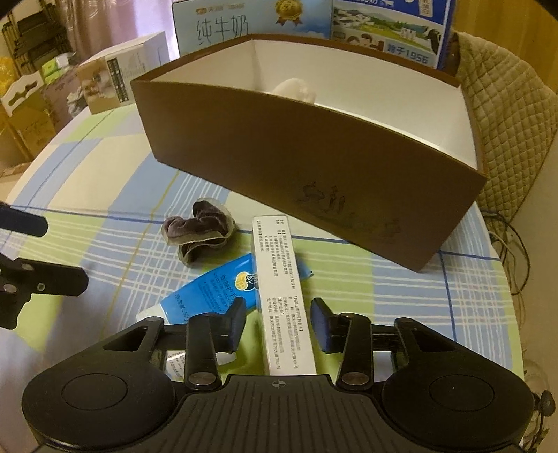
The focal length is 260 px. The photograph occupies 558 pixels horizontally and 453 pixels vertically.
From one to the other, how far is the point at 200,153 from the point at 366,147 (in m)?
0.173

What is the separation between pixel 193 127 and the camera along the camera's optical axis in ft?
0.743

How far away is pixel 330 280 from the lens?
0.700ft

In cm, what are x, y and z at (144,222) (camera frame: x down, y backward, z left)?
(-2.0, -25.5, 14.5)

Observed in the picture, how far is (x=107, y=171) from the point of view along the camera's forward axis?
0.311 m

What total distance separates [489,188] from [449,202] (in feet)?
2.128

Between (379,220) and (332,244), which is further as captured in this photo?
(332,244)

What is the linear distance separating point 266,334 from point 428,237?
140 mm

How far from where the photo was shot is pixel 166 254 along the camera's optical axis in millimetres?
230

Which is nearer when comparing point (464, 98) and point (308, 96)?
point (464, 98)

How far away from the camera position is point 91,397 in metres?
0.040

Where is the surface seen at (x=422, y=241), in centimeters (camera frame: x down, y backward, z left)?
(0.1, -18.5, -11.4)

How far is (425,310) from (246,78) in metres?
0.437

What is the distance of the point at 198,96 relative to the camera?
19.1cm

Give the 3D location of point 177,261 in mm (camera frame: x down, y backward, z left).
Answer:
(19, -227, 94)

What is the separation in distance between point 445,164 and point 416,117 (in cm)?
25.8

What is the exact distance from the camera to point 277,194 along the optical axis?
241 millimetres

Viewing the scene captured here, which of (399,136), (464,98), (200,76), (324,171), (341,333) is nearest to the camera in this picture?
(341,333)

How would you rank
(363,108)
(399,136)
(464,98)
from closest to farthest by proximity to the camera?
(399,136) < (464,98) < (363,108)

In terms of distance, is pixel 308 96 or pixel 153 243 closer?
pixel 153 243

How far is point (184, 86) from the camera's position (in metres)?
0.188

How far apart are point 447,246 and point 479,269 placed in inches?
1.79

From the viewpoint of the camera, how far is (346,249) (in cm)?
23.2
